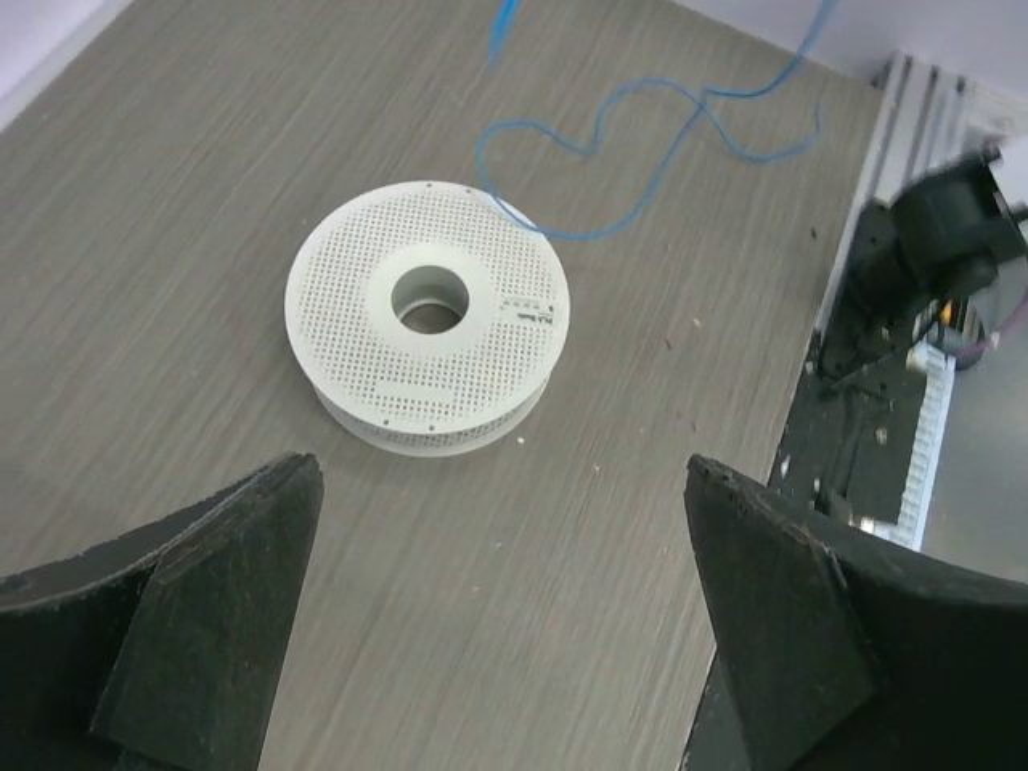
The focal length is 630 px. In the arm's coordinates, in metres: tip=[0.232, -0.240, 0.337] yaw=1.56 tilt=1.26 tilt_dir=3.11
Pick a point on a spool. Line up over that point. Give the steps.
Spool: at (426, 314)
Spot straight below the gripper: (471, 583)
Gap right in the image ≈ -0.041 m
Gap up in the image ≈ 0.209 m
Image right, in the arm's axes = (cos(yaw), sin(yaw)) = (cos(1.56), sin(1.56)) = (0.011, 1.000)
Image up, in the arm's axes = (-sin(yaw), cos(yaw)) = (-1.000, 0.011)
Move = gap right × image right + gap up × image up = -0.041 × (0.011, 1.000) + 0.209 × (-1.000, 0.011) = (-0.209, -0.039) m
Target = tip + move = (0.232, -0.240) + (-0.209, -0.039) = (0.023, -0.279) m
Distance to move = √((-0.209)² + (-0.039)²) = 0.213 m
Lined up already (within 0.02 m)? 0.213 ≥ 0.02, so no
